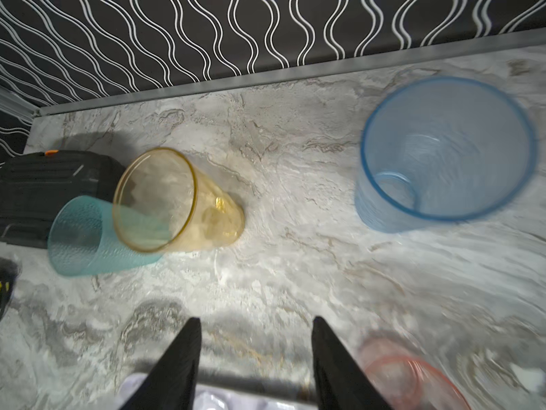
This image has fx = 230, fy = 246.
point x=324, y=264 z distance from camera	10.6 inches
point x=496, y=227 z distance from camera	9.5 inches
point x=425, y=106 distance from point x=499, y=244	6.7 inches
